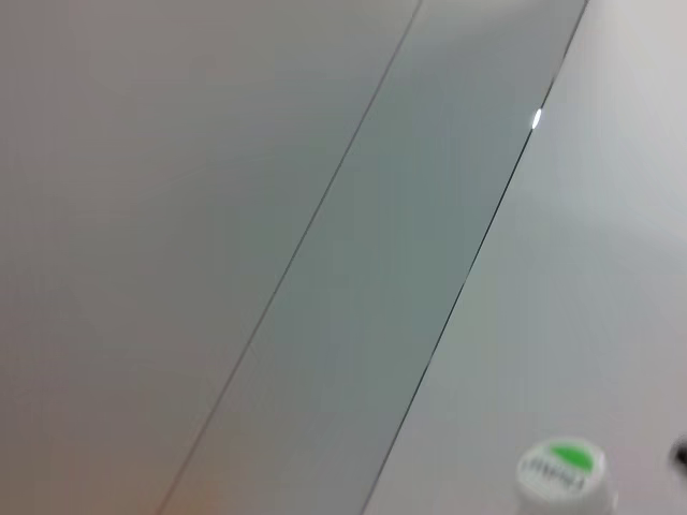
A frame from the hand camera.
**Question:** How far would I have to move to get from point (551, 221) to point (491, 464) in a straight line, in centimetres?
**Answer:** 35.5

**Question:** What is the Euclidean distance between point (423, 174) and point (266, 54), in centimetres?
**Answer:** 30.7

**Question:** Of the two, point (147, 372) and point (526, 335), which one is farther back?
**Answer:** point (526, 335)

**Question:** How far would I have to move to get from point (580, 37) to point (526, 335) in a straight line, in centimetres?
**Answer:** 50.3

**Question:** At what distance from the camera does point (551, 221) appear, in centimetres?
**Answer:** 95.4

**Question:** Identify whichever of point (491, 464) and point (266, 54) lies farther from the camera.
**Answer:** point (491, 464)

